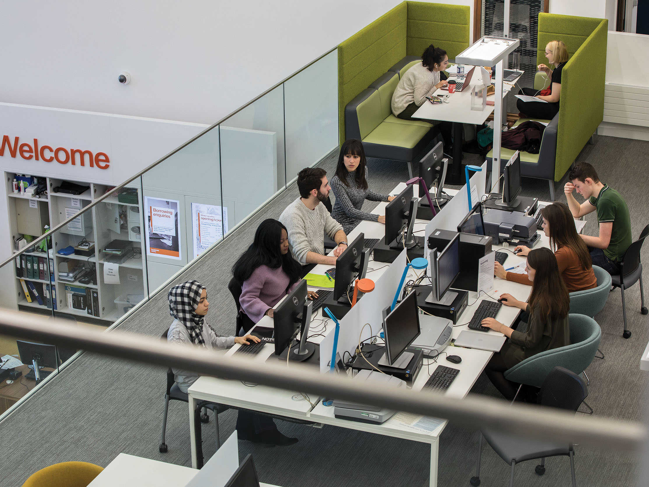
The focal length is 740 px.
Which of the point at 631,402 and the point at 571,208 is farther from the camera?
the point at 571,208

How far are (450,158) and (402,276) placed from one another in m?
3.25

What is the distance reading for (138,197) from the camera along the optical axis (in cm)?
564

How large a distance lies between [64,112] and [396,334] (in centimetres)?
887

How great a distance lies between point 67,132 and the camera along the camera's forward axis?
11041mm

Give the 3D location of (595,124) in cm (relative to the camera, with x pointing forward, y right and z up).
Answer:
(774, 281, 123)

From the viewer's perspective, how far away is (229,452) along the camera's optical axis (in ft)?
9.53

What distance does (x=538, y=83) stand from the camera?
7.68 m

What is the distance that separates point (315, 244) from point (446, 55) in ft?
11.2

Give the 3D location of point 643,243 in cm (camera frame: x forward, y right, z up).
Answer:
(550, 235, 0)

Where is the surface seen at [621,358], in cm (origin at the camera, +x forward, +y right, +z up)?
(475, 189, -73)

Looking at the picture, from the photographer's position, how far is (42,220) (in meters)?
11.6

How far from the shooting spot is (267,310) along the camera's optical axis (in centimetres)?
428

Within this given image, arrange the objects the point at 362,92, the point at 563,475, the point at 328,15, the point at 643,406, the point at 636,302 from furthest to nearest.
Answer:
the point at 328,15, the point at 362,92, the point at 636,302, the point at 563,475, the point at 643,406

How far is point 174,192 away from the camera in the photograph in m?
5.86

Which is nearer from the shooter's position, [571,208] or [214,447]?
[214,447]

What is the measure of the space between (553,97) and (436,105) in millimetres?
1080

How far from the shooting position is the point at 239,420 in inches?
162

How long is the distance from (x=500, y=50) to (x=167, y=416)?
372cm

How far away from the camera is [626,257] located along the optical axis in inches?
185

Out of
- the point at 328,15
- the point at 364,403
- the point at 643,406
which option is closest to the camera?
the point at 643,406

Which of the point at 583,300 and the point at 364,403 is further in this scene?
the point at 583,300

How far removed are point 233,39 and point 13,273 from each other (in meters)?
6.33
